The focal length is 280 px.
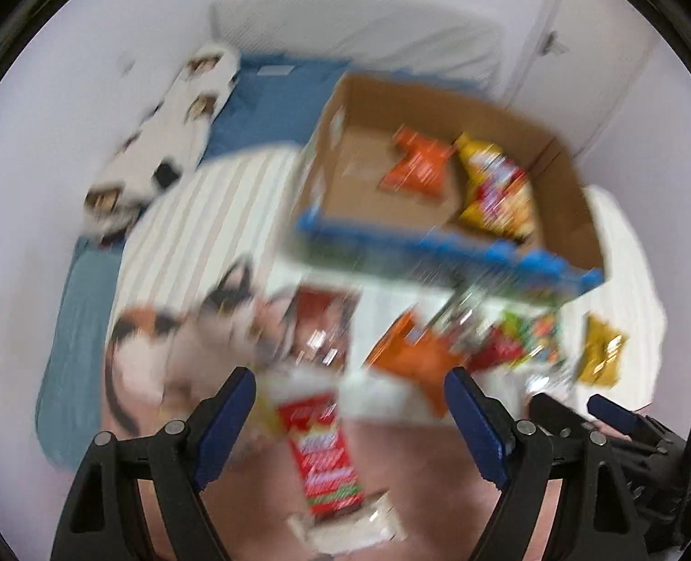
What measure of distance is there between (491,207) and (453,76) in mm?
1292

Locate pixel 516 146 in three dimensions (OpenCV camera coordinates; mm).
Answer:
(256, -204, 336)

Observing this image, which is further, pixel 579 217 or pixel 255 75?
pixel 255 75

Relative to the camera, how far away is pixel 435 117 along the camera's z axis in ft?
1.092

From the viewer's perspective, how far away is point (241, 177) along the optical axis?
14.03 inches

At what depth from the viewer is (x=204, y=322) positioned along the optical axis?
272mm

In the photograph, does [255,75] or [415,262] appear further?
[255,75]

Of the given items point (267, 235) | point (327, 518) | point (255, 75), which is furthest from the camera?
point (255, 75)

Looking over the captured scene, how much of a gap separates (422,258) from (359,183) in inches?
5.83

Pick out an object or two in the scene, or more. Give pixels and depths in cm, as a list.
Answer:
- red-and-white packet (324,457): 24.3 cm

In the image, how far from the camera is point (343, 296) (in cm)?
29.9

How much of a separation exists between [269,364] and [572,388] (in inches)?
14.47

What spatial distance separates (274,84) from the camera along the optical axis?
3.138 ft

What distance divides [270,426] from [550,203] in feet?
1.490

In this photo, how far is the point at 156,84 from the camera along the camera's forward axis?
0.690 metres

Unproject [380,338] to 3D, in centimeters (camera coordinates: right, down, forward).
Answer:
(3.7, 6.1, 29.1)

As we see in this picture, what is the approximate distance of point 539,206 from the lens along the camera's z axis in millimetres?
342

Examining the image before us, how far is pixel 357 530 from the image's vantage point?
0.677ft
